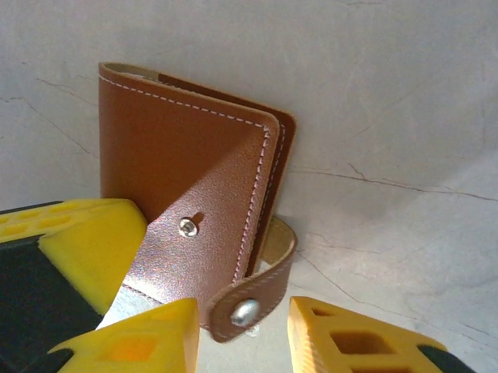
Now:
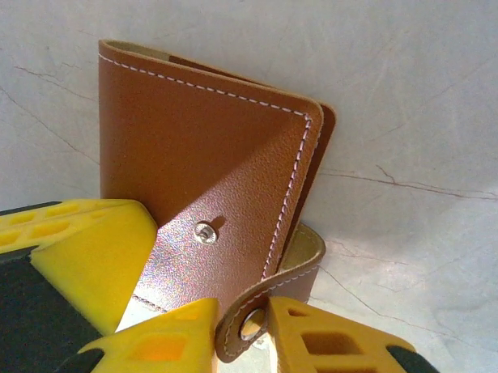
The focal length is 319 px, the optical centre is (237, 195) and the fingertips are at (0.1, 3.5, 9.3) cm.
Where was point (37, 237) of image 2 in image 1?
[44, 227]
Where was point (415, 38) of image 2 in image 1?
[375, 53]
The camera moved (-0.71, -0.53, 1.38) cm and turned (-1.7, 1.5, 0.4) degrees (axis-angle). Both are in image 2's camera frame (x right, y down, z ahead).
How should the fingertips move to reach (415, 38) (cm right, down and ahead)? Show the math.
Match in image 1: (375, 53)
Lens distortion: small
Without the rotation = (375, 53) rotated by (1.7, -1.5, -0.4) degrees = (366, 42)
Parallax in x = 366 − 415 = -49 px
Pixels from centre = 366 − 237 = 129 px
Depth = (focal length × move right − pixels from centre × move ahead) / parallax = (319 × (-0.71) − 129 × 1.38) / (-49) = (-226.49 − 178.02) / (-49) = -404.51 / (-49) = 8.3 cm
Right of the camera = (x − centre x) × depth / focal length = (415 − 237) × 8.3 / 319 = 4.6 cm
Down from the camera = (y − centre y) × depth / focal length = (38 − 195) × 8.3 / 319 = -4.1 cm
From the fingertips = (right, down, depth) − fingertips = (4.6, -4.1, 8.3) − (0.1, 3.5, 9.3) = (4.5, -7.6, -1.0) cm
Would the fingertips close on that exact spot? no
